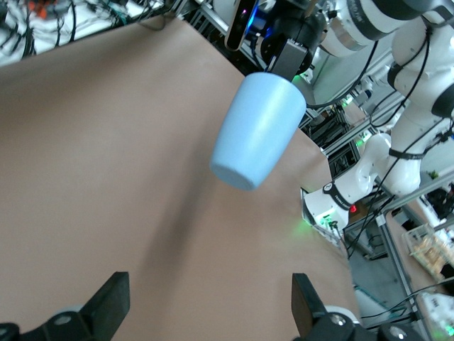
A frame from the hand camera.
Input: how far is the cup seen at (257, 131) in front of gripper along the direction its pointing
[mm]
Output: 121
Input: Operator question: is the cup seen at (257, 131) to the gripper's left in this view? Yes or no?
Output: no
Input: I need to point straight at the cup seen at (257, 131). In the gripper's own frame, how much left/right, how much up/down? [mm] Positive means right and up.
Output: [39, 94]
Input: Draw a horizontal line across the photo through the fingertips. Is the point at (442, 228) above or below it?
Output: above
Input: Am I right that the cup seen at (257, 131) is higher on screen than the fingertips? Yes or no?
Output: yes
